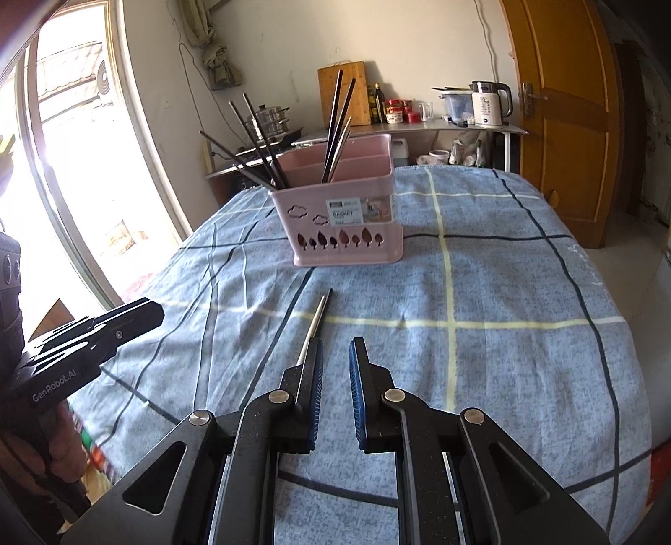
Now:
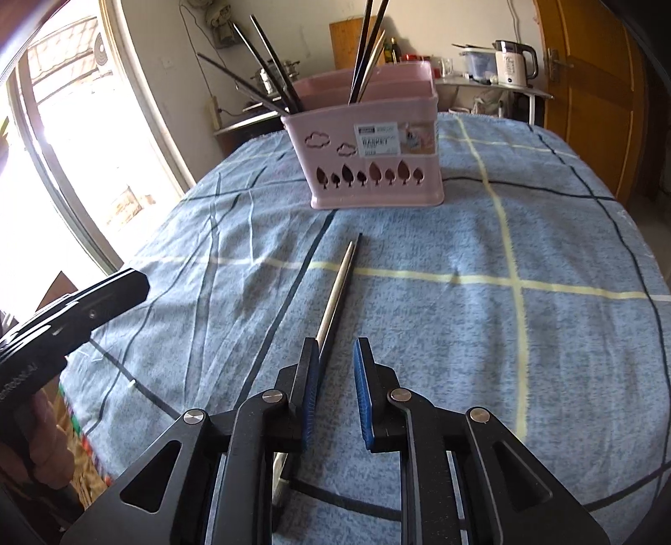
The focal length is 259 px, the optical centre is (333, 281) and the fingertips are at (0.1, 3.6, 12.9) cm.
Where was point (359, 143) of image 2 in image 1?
[330, 215]
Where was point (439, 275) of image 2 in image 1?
[389, 321]
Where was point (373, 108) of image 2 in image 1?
[340, 186]
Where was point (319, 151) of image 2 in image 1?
[299, 221]
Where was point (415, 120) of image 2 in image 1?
[374, 195]
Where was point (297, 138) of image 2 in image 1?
[281, 210]
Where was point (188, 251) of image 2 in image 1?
[191, 297]
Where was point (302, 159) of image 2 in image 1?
[286, 226]
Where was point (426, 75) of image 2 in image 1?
[387, 148]
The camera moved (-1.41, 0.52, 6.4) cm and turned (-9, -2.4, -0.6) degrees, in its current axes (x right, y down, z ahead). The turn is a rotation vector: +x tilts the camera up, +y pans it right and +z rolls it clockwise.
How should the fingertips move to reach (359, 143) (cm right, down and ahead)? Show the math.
In image 1: (330, 215)
Lens distortion: too large to triangulate
Depth ~ 21.2 cm
Right of the camera ~ 2.3 cm
Down from the camera ~ -12.6 cm
From the fingertips = (right, down, depth) - fingertips = (2.3, -12.6, 21.2) - (0.1, 3.6, 12.9) = (2.2, -16.2, 8.3) cm
Would closing now pinch that exact spot? no
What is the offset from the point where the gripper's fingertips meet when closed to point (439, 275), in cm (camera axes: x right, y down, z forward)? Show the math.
In image 1: (389, 321)
Lens distortion: too large to triangulate
Depth ~ 17.9 cm
Right of the camera ~ 7.8 cm
Down from the camera ~ -0.5 cm
From the fingertips = (right, down, depth) - fingertips = (7.8, -0.5, 17.9) - (0.1, 3.6, 12.9) = (7.7, -4.1, 5.0) cm
Would closing now pinch that exact spot? no
